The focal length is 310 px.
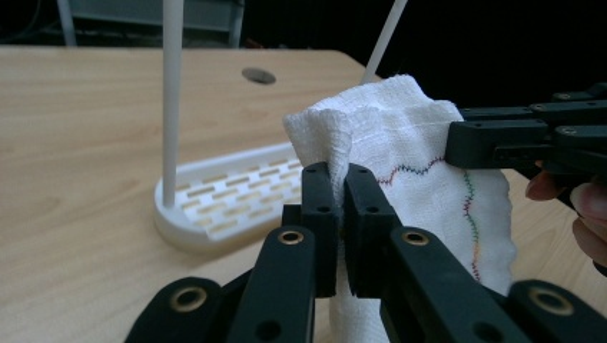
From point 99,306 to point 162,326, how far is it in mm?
159

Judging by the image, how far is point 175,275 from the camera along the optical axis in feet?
0.643

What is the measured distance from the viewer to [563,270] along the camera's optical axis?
30.8 cm

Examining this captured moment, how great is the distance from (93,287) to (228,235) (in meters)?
0.081

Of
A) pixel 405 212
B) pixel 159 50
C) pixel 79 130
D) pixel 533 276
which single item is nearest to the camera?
pixel 405 212

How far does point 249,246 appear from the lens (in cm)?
22.8

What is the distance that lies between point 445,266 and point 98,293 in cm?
19.2

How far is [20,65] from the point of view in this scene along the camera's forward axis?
30.8cm

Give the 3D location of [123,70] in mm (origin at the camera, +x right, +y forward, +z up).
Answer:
(-207, 354, 116)

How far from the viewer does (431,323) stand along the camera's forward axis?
2.00 inches

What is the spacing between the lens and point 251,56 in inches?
19.25

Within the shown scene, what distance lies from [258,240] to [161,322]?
0.607 ft

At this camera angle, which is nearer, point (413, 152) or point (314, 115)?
point (314, 115)

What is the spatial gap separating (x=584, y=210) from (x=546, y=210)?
0.303 meters

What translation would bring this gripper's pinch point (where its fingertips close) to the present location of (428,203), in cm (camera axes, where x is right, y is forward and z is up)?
(5.0, 3.4, -0.8)

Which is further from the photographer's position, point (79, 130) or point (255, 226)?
point (79, 130)

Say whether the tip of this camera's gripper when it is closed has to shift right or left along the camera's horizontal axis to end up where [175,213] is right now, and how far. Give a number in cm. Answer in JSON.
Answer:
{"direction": "left", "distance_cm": 9.2}

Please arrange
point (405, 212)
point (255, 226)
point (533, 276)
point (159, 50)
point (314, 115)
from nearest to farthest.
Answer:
point (314, 115), point (405, 212), point (255, 226), point (533, 276), point (159, 50)

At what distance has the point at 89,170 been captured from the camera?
23.7 cm

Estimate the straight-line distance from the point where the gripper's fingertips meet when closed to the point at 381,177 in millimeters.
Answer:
33

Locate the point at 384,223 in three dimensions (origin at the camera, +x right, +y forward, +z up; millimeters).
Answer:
(20, 75, -13)

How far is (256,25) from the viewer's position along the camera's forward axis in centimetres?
213.6

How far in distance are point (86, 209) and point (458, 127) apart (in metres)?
0.237

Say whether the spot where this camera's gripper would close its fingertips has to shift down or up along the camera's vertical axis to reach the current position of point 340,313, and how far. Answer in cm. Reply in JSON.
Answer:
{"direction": "down", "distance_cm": 4.0}

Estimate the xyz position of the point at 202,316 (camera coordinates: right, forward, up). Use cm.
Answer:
(-1.7, 5.2, -2.4)

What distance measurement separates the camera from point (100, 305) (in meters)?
0.172

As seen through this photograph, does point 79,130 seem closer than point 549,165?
No
